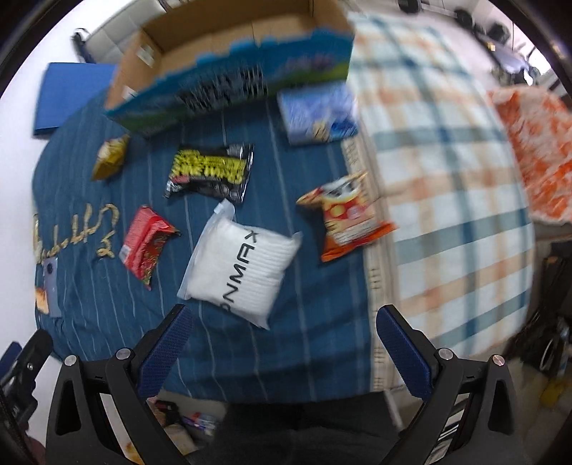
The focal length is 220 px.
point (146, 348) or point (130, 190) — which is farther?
point (130, 190)

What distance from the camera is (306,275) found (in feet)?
0.82

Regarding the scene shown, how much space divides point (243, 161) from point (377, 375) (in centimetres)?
32.8

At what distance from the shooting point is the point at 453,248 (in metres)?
0.23

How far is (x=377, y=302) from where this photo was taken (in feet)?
0.79

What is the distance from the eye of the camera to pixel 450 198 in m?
0.23

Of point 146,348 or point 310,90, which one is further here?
point 310,90

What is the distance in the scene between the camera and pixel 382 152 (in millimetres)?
238

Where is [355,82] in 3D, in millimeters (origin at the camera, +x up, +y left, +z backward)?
(228, -98, -242)

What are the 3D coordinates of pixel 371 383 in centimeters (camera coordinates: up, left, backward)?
(-19.8, -11.8, -24.2)

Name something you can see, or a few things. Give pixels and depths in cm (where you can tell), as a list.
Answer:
- orange chip bag (349, 218): 21.7 cm
- blue striped cloth (315, 322): 24.8 cm
- white padded pouch (240, 265): 22.8 cm
- checked cloth (447, 179): 23.0 cm
- open cardboard box (229, 39)
- light blue packet (316, 114): 21.5 cm

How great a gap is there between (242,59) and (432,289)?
346 millimetres

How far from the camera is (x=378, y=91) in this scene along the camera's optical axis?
239 millimetres

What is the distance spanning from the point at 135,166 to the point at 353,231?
328 millimetres

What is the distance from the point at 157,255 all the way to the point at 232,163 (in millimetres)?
160

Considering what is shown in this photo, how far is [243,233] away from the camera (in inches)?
9.12

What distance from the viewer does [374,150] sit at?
0.24 m
